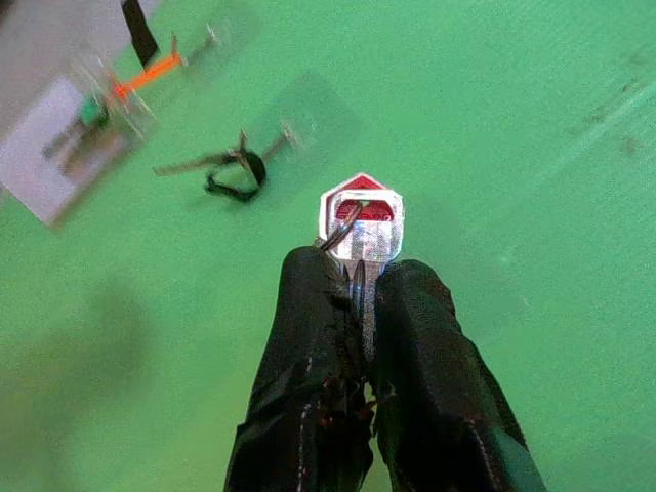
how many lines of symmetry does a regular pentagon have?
A regular pentagon has five lines of symmetry.

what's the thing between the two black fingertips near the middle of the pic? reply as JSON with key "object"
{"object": "key"}

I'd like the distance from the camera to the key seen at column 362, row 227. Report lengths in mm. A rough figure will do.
107

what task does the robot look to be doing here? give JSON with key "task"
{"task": "grasping a key from a green surface"}

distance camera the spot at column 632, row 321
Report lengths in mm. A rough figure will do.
110

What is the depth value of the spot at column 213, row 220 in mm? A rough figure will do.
196

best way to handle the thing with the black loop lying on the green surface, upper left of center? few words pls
Grip the black loop gently

